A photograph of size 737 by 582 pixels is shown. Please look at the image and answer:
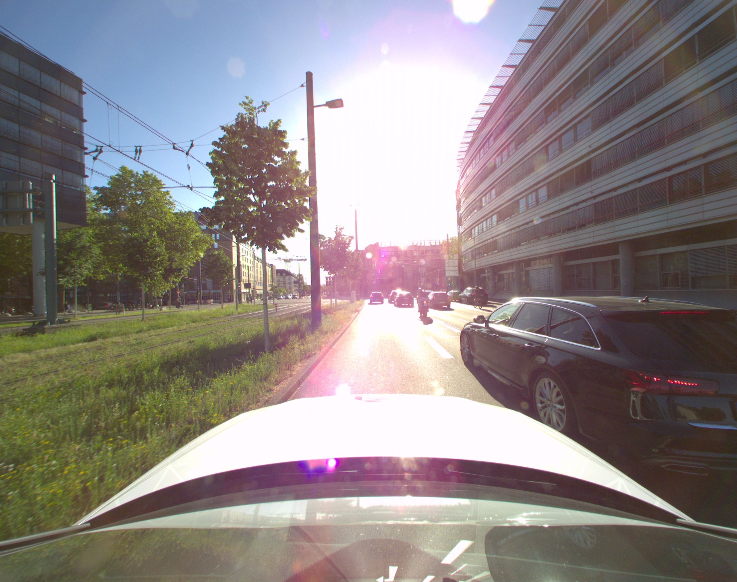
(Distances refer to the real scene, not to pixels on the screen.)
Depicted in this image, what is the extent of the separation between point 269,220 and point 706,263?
2153 cm

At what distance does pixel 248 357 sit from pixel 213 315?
1794 centimetres

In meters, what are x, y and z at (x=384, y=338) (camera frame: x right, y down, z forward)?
(0.34, 1.57, 8.88)

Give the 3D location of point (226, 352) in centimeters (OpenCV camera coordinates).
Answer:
(-367, 155, 689)

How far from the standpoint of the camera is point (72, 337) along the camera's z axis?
36.3ft

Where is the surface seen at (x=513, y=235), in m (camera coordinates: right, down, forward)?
(15.05, -5.75, 29.58)

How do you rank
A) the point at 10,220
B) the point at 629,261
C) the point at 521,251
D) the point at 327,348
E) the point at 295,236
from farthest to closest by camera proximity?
the point at 521,251 > the point at 629,261 > the point at 10,220 > the point at 327,348 > the point at 295,236

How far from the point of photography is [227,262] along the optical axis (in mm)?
29044

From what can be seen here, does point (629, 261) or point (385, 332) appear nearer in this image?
point (385, 332)

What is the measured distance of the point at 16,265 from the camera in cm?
3647

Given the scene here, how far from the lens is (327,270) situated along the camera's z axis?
1765 cm

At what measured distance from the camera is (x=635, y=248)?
59.6 feet

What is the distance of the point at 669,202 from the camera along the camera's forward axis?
15.1 metres

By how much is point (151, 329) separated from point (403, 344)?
1406cm

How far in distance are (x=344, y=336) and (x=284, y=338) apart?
7.26 ft

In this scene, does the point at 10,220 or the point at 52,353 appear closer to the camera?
the point at 52,353

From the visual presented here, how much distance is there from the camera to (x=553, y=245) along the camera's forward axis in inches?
931

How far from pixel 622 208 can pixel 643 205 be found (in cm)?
116

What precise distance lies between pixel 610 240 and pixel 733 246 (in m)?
5.53

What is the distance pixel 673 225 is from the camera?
14.9 m

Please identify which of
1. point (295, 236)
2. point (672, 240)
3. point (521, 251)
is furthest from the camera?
point (521, 251)

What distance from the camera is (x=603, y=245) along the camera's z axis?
20.4 metres

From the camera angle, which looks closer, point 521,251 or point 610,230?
point 610,230
